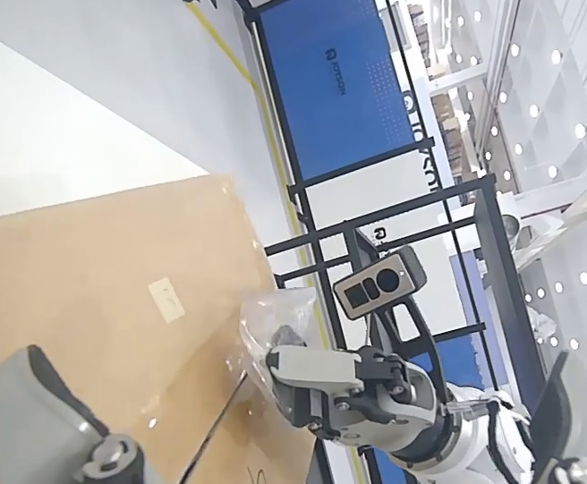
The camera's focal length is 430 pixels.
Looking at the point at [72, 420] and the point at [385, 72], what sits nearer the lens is the point at [72, 420].
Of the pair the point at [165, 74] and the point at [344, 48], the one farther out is the point at [344, 48].
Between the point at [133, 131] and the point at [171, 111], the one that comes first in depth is the point at [133, 131].
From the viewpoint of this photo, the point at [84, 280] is 0.2 metres away.
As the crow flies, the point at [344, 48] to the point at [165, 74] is 1.8 metres.
